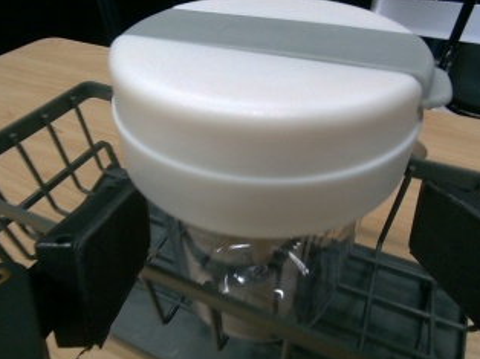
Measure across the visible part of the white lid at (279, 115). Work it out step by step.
Real size ~ 6.3 cm
Endpoints: (116, 124), (419, 108)
Size in the image = sqrt((419 - 116)**2 + (124 - 108)**2) = 303 px
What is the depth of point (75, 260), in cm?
6.2
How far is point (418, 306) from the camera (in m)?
0.17
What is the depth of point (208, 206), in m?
0.06
